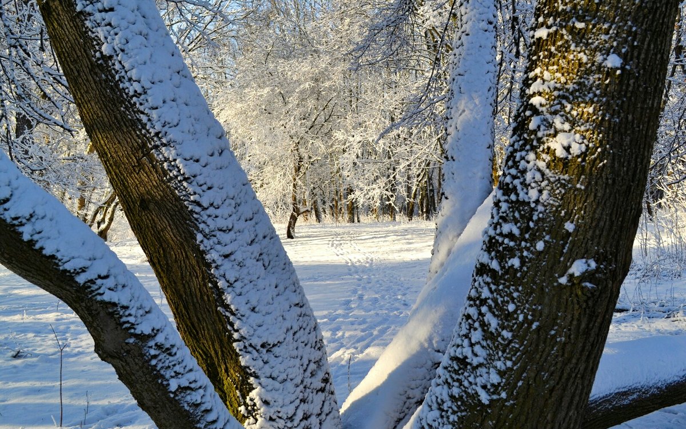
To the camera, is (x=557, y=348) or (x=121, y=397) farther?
(x=121, y=397)

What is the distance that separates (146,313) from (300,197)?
16926 mm

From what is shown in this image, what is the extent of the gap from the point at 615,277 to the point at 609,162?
0.31 metres

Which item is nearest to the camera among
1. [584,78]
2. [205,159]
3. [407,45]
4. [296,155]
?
[584,78]

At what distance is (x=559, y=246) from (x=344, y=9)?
495 inches

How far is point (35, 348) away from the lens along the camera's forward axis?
4.76 m

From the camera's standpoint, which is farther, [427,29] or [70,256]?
[427,29]

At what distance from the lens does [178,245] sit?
5.15 feet

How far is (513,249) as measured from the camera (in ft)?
3.90

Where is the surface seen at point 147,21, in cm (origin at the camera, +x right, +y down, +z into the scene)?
(-71, -70, 149)

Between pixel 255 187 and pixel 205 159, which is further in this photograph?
pixel 255 187

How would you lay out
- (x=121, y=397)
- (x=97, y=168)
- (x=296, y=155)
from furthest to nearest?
(x=296, y=155) → (x=97, y=168) → (x=121, y=397)

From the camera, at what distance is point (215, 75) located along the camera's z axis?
15992 mm

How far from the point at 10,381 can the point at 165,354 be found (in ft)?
12.7

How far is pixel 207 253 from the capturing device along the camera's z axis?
1551 millimetres

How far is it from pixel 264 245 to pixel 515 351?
3.28 ft

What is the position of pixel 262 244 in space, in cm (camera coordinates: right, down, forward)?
(-33, 12, 167)

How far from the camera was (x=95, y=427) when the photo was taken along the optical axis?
318 cm

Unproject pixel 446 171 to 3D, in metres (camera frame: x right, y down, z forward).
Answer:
(0.71, -0.30, 2.83)

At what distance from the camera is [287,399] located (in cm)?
169

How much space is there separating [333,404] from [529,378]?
1.04 metres

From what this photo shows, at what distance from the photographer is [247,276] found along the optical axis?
1614 millimetres

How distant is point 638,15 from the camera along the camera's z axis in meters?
0.99
